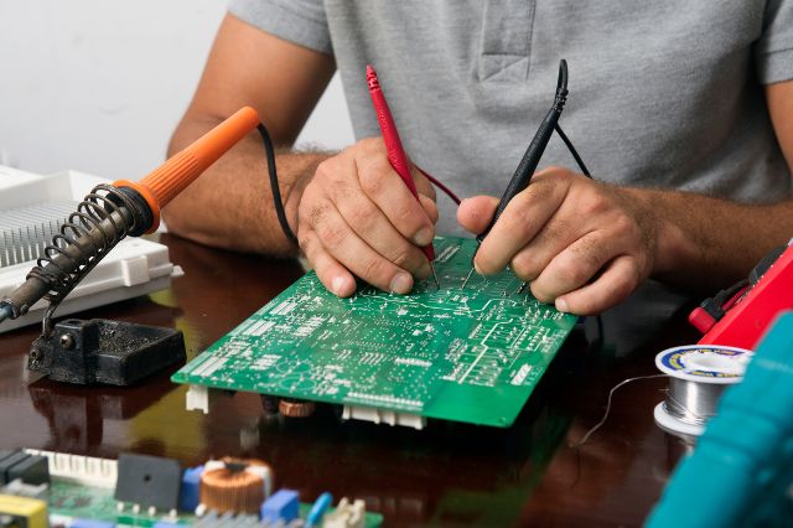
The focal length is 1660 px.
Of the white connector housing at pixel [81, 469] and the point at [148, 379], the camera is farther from the point at [148, 379].
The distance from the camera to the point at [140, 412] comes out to 35.5 in.
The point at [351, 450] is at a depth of 33.2 in.
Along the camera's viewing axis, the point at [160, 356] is 37.6 in out.
